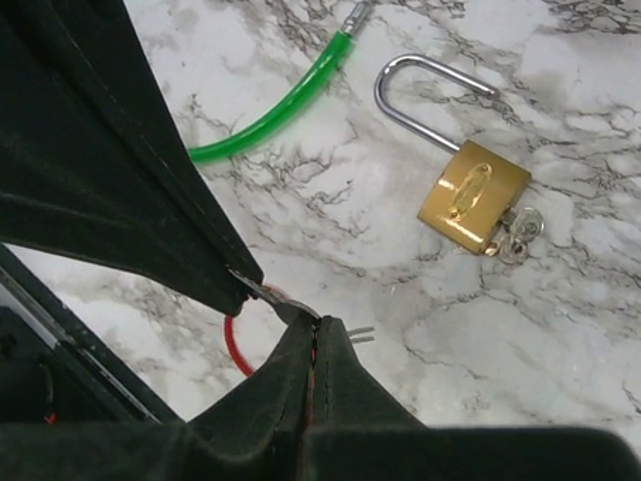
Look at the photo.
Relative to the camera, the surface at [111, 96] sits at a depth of 12 cm.
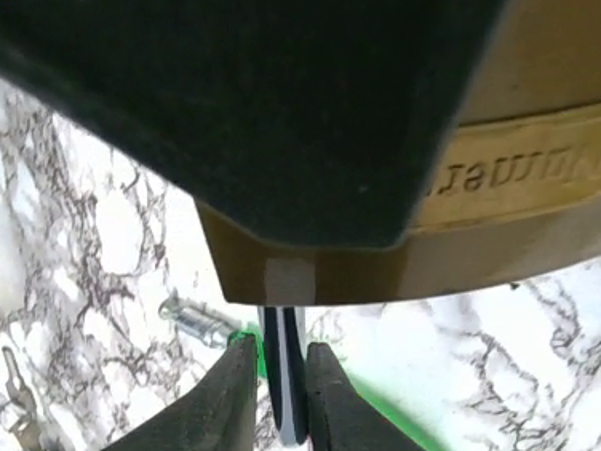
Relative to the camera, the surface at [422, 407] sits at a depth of 21 cm.
